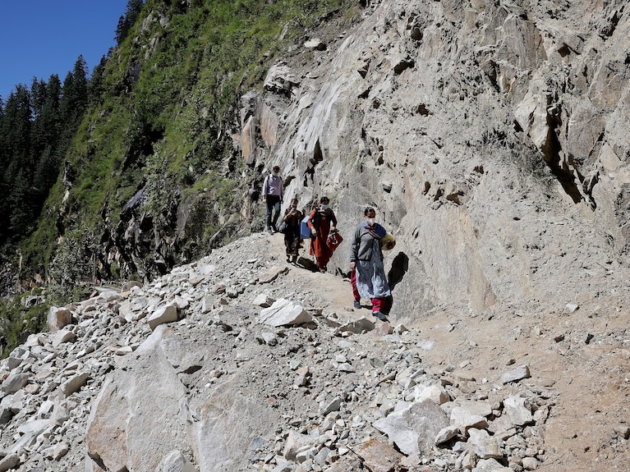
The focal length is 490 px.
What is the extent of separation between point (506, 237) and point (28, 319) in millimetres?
34823

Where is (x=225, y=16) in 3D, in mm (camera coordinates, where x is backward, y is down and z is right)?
(-30396, -13735, -5592)

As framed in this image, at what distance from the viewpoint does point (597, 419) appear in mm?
3763

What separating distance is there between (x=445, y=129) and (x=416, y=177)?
91cm

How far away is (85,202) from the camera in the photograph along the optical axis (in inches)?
1680

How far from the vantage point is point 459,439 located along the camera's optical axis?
4130mm

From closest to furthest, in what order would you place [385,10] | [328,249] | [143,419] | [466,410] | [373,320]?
1. [466,410]
2. [143,419]
3. [373,320]
4. [328,249]
5. [385,10]

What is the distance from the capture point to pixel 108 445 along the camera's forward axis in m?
6.33

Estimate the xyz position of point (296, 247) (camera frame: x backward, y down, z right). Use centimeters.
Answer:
(-1074, 25, -40)

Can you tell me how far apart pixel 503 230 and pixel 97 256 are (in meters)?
30.6

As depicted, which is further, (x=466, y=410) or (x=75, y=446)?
(x=75, y=446)

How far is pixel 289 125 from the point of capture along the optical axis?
618 inches

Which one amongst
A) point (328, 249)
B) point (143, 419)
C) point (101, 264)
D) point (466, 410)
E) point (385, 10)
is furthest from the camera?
point (101, 264)

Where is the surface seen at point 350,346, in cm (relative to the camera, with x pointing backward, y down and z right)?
(-647, 146, 46)

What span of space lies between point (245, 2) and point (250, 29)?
5330 mm

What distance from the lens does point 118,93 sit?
4816cm

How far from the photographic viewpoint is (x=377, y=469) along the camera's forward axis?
4.23 meters

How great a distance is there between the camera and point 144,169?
2791cm

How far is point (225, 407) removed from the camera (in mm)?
5739

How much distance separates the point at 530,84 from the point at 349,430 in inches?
207

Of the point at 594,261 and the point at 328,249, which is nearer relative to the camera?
the point at 594,261

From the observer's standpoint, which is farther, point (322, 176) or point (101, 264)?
point (101, 264)

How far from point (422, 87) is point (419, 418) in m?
6.65
